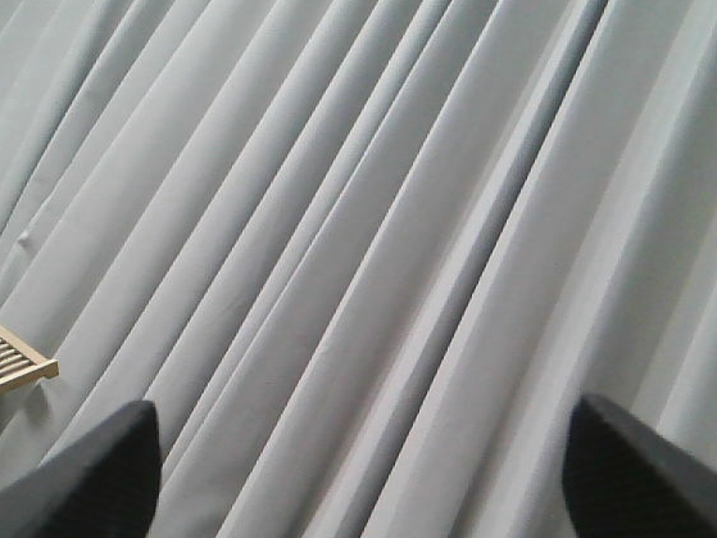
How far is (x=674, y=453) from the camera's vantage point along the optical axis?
0.302 ft

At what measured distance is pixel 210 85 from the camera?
3.632 feet

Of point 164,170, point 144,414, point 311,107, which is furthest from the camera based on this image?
point 164,170

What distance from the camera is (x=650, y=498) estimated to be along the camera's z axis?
3.41 inches

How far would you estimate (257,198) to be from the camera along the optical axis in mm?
987

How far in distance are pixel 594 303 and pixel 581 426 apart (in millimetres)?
604

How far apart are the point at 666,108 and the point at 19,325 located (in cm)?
104.0

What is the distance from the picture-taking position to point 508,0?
813 millimetres

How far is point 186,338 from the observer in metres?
0.924

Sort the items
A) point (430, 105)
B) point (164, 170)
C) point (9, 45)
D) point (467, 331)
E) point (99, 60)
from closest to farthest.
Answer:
point (467, 331)
point (430, 105)
point (164, 170)
point (99, 60)
point (9, 45)

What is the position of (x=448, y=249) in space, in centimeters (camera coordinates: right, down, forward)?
(11.8, -2.5, 81.9)

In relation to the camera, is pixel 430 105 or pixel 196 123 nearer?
pixel 430 105

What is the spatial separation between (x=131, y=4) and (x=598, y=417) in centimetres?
139.6

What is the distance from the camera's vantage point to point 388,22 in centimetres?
94.6

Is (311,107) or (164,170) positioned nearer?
(311,107)

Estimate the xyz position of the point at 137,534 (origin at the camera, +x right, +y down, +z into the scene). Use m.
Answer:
(-0.036, 0.043, 0.103)

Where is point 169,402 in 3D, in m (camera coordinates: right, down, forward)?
(-0.267, 0.189, 0.899)

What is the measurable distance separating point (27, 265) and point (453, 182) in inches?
32.54

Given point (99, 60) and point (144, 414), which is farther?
point (99, 60)

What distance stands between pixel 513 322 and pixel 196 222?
552 millimetres

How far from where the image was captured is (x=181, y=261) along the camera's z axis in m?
0.985

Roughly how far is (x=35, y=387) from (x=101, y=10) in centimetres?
73.7

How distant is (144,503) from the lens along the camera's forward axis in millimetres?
105
